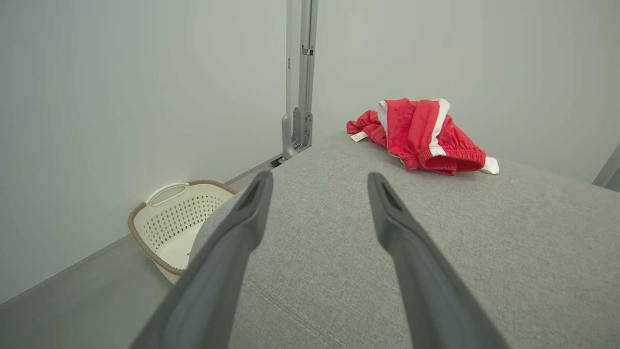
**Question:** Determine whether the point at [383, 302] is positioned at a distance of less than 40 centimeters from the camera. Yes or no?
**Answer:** Yes

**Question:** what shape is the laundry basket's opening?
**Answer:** roughly oval

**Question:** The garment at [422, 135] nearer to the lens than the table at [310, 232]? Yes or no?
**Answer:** No

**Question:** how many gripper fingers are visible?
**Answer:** two

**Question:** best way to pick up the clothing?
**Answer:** pinch a raised fold and lift

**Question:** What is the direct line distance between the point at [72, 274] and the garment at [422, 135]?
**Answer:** Roughly 84.5 centimeters

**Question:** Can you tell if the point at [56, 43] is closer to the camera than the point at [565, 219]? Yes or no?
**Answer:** No

